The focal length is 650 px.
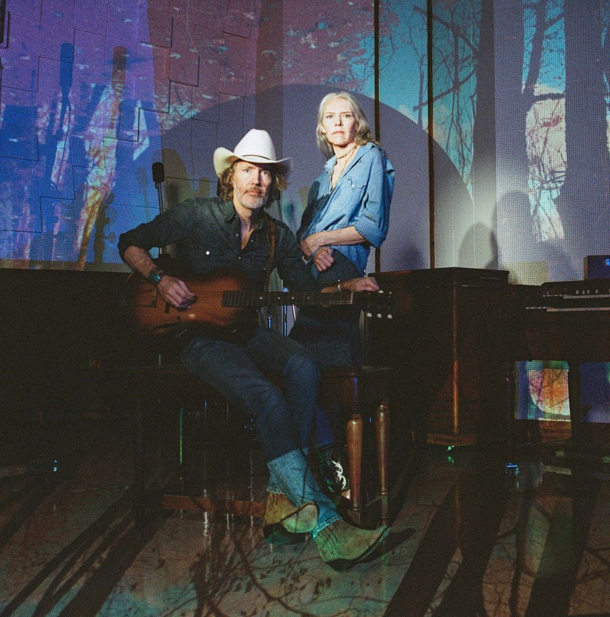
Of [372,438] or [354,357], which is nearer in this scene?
[354,357]

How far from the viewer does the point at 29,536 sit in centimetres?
207

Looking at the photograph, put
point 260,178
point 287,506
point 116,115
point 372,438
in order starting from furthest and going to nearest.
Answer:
point 116,115 → point 372,438 → point 260,178 → point 287,506

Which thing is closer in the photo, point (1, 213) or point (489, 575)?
point (489, 575)

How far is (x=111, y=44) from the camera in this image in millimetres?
4078

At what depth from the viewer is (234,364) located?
2078 mm

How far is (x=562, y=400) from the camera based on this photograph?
368 centimetres

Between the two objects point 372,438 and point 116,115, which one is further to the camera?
point 116,115

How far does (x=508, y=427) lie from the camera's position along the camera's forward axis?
9.80 ft

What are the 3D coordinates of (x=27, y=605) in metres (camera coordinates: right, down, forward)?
(-0.65, 0.69, 1.52)

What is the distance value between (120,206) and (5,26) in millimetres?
1188

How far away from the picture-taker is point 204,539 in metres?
2.03

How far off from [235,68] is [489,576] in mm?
3786

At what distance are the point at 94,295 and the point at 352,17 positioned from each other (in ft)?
8.19

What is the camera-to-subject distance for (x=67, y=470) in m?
3.07

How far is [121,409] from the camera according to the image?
4109mm

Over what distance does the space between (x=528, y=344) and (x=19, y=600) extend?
2296mm

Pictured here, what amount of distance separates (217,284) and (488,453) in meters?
1.97

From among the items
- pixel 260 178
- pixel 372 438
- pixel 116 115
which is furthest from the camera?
pixel 116 115

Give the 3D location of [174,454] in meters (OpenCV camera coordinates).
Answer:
(-0.70, 0.78, 3.47)

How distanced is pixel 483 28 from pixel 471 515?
3.01 meters

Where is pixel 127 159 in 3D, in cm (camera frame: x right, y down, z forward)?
(-112, -94, 411)

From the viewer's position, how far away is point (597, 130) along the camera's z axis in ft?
11.8
